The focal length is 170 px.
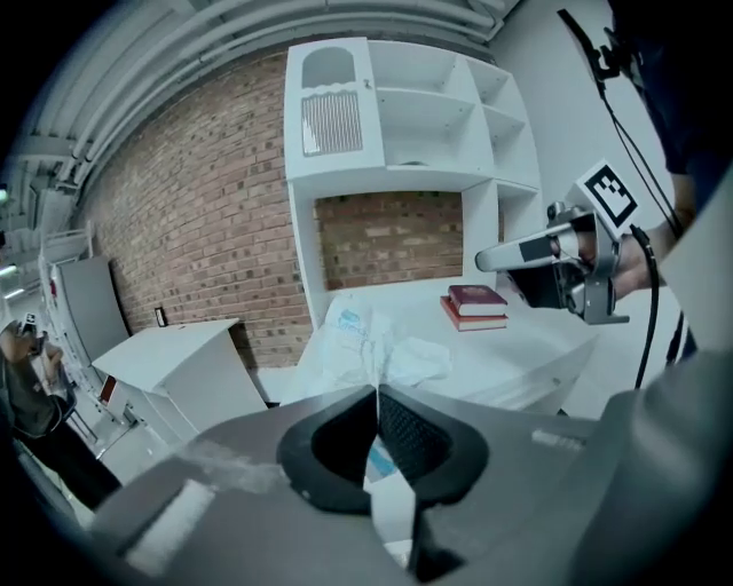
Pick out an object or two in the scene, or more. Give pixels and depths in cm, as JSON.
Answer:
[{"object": "white desk", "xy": [514, 343], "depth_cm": 38.9}]

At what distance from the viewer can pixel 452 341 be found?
45.1 cm

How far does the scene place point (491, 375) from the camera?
313 millimetres

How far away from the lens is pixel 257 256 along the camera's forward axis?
30.38 inches

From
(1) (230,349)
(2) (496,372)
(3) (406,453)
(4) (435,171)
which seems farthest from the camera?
(1) (230,349)

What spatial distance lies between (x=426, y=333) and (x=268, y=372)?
101.3 centimetres

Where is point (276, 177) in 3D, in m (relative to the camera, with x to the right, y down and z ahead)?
(-0.446, -0.564, 0.666)

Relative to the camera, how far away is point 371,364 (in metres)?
0.110

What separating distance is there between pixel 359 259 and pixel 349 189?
1.050 feet

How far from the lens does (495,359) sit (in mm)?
353

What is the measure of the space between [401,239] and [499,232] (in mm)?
550

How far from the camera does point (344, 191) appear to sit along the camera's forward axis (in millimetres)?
633

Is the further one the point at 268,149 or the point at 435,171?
the point at 268,149

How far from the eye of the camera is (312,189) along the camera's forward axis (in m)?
0.544

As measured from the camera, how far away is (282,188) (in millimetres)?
685

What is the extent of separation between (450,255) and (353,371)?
2.928 ft

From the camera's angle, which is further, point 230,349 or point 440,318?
point 230,349

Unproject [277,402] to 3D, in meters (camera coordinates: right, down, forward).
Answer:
(-0.652, 0.747, 1.017)
